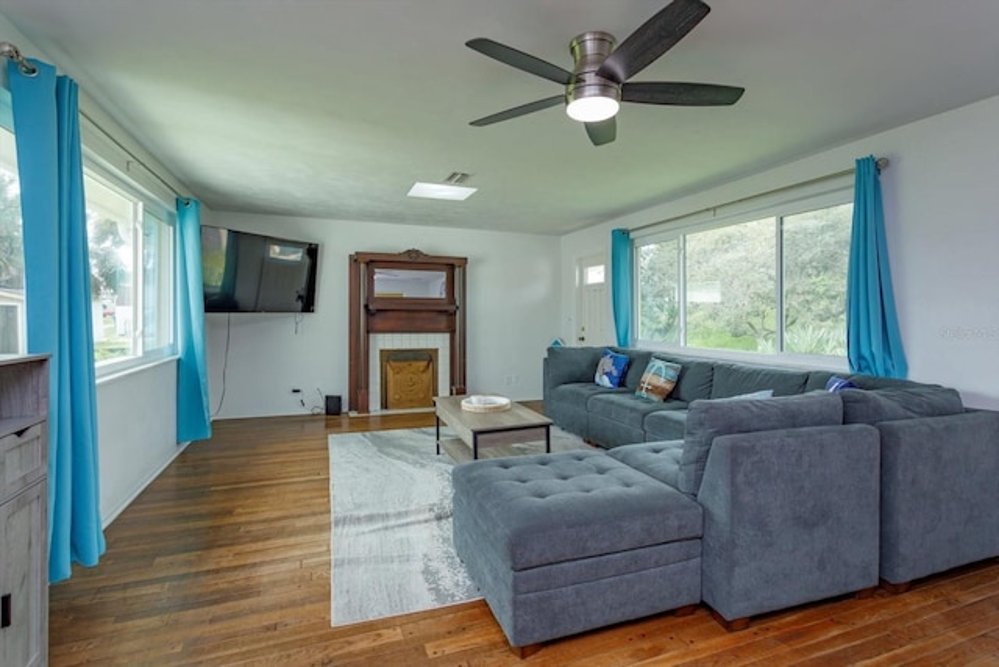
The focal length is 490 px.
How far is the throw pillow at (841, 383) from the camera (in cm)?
307.0
